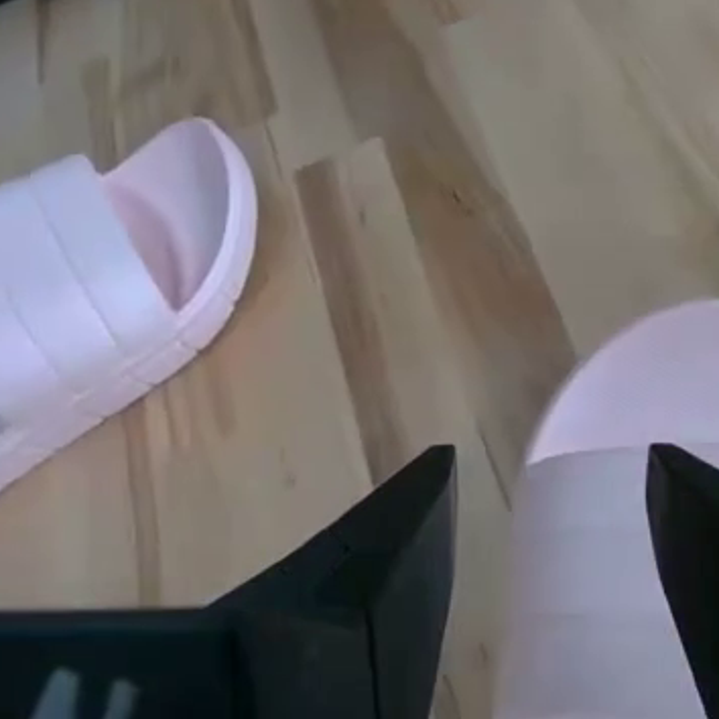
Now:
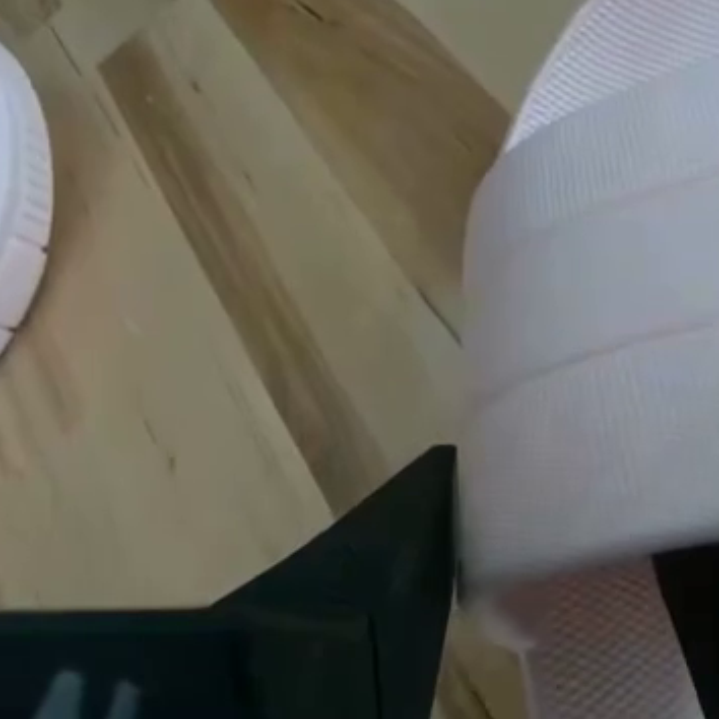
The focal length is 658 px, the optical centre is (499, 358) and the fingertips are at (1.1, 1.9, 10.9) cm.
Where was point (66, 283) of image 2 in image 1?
[240, 327]
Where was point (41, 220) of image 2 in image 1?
[238, 284]
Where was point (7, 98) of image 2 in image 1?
[241, 197]
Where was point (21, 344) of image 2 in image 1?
[201, 362]
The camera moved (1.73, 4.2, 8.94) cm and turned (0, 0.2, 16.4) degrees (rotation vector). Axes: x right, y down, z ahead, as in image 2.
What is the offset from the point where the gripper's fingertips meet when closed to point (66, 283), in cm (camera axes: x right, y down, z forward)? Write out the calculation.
In image 1: (240, 327)
Lens distortion: small
With the camera's turn undone = (240, 327) rotated by (0, -0.2, -16.4) degrees = (239, 402)
Parallax in x = 239 - 66 = 173 px
Pixels from centre = 239 - 499 = -260 px
Depth = (focal length * move right - pixels from centre * move ahead) / parallax = (658 * 1.73 - (-260) * 8.94) / 173 = (1138.34 - (-2324.4)) / 173 = 3462.74 / 173 = 20.0 cm
Right of the camera = (x - centre x) * depth / focal length = (66 - 499) * 20.0 / 658 = -13.2 cm
Down from the camera = (y - centre y) * depth / focal length = (283 - 358) * 20.0 / 658 = -2.3 cm
From the fingertips = (right, down, depth) - fingertips = (-13.2, -2.3, 20.0) - (1.1, 1.9, 10.9) = (-14.3, -4.2, 9.1) cm
Would the fingertips close on that exact spot? no
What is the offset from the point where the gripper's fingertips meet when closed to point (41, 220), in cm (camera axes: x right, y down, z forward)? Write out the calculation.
In image 1: (238, 284)
Lens distortion: small
With the camera's turn undone = (238, 284) rotated by (0, -0.2, -16.4) degrees = (225, 361)
Parallax in x = 225 - 41 = 184 px
Pixels from centre = 225 - 499 = -274 px
Depth = (focal length * move right - pixels from centre * move ahead) / parallax = (658 * 1.73 - (-274) * 8.94) / 184 = (1138.34 - (-2449.56)) / 184 = 3587.9 / 184 = 19.5 cm
Right of the camera ~ -13.8 cm
Down from the camera ~ -4.1 cm
From the fingertips = (right, down, depth) - fingertips = (-13.8, -4.1, 19.5) - (1.1, 1.9, 10.9) = (-14.9, -6.0, 8.6) cm
Would the fingertips close on that exact spot? no
